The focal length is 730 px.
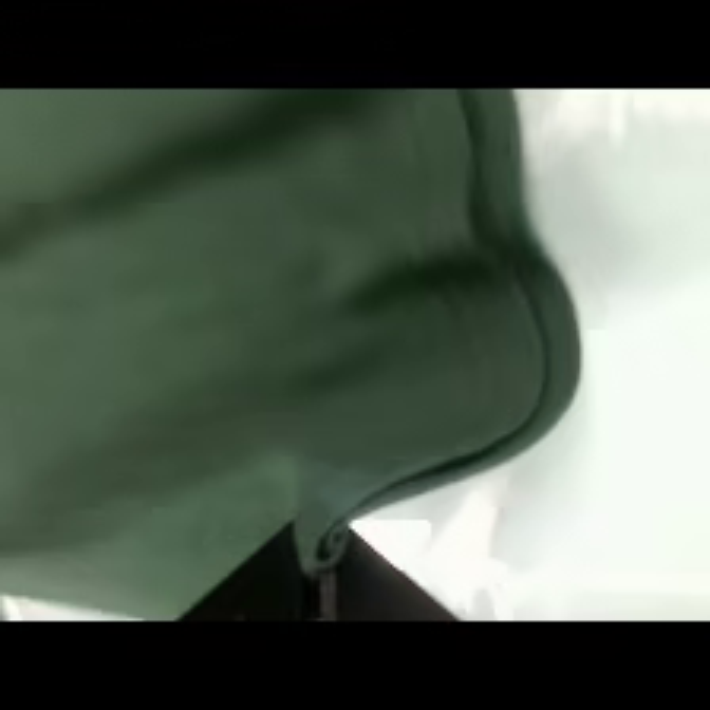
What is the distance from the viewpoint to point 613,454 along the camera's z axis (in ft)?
0.660

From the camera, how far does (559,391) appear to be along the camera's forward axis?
0.655 ft

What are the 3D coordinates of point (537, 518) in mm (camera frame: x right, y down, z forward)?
(70, 38, 223)

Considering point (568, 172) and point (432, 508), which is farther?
point (432, 508)

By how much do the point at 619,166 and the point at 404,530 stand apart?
0.140 meters

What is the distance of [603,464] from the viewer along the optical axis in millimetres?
204

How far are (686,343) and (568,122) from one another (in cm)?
6.0

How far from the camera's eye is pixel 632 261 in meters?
0.173

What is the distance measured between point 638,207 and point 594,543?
0.100m

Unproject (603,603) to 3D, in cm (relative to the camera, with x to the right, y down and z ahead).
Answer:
(9.0, 6.4, 22.3)

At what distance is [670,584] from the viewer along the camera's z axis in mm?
208

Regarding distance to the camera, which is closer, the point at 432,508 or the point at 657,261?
the point at 657,261

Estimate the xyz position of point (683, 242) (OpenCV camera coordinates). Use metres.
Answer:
(0.085, -0.035, 0.166)

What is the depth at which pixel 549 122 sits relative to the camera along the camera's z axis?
0.558ft

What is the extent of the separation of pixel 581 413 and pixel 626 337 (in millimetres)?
26

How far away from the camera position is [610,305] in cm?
18.2

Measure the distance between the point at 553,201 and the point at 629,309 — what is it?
33 millimetres

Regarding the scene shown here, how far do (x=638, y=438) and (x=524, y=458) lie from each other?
0.107ft

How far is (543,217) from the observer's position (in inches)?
7.11

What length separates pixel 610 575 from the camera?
8.56 inches
